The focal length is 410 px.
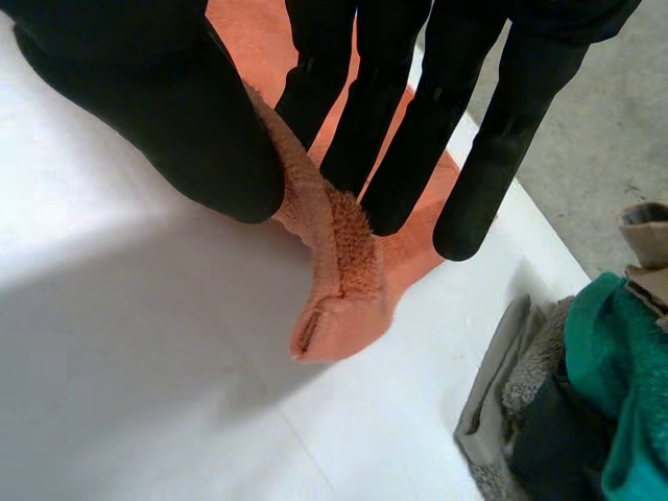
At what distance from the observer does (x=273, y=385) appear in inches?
7.25

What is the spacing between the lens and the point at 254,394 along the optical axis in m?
0.176

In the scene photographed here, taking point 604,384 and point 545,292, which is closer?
point 604,384

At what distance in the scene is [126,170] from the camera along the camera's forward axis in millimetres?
192

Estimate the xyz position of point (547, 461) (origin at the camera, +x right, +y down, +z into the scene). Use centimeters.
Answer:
(11.7, 11.6, 22.0)

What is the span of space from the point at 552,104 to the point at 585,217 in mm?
162

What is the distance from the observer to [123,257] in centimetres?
17.0

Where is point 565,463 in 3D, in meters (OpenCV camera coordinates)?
(0.123, 0.114, 0.214)

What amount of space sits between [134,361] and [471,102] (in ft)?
1.940

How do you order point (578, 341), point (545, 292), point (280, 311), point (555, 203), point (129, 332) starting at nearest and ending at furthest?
point (129, 332) → point (280, 311) → point (578, 341) → point (545, 292) → point (555, 203)

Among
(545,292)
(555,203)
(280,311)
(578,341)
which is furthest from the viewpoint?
(555,203)

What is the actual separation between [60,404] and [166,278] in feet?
0.200

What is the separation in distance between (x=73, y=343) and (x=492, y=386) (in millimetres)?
240

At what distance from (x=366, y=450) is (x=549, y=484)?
105 mm

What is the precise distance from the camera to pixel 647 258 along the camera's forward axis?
271 mm

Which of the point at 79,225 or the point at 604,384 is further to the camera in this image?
the point at 604,384

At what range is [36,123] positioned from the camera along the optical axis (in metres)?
0.175

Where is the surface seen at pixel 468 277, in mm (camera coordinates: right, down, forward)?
(116, 25, 347)

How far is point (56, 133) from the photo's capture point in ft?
0.587

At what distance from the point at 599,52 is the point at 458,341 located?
44.7cm

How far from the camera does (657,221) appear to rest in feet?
0.886

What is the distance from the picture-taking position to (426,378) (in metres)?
0.250

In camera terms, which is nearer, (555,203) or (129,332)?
(129,332)
